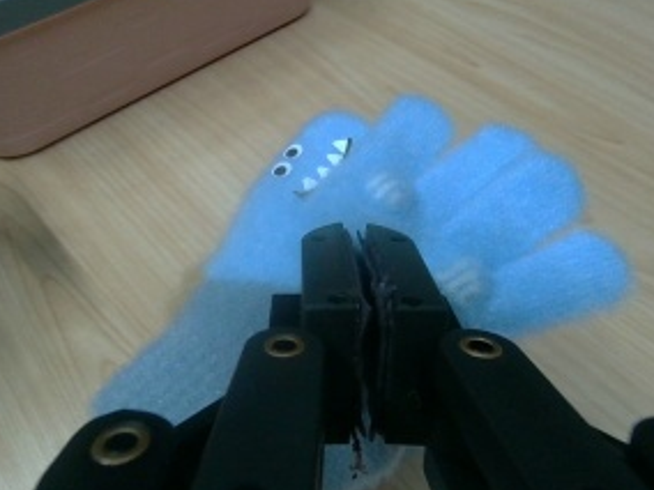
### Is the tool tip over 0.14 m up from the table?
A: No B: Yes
A: No

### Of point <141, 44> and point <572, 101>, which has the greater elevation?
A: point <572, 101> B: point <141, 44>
B: point <141, 44>

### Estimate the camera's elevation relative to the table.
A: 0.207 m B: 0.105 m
A: 0.207 m

